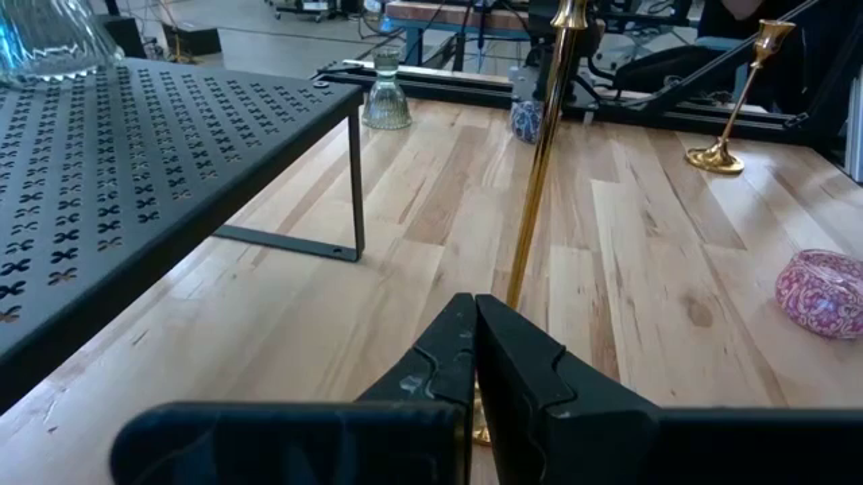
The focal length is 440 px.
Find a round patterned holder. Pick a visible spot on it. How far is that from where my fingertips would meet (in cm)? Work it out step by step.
Where the fingertips would meet: at (475, 322), depth ≈ 11.0 cm
Round patterned holder: at (819, 282), depth ≈ 29.5 cm
Ahead = object depth − fingertip depth = 29.5 − 11.0 = 18.5 cm
Right of the fingertips ≈ 25.3 cm
Down from the fingertips ≈ 0.6 cm
Distance = √(ahead² + right² + down²) = √(18.5² + 25.3² + 0.6²) = 31.3 cm
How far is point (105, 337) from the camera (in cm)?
27.2
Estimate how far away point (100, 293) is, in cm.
11.8
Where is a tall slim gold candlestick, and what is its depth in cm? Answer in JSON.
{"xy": [711, 159], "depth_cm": 53.4}
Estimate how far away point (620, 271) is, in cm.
35.7
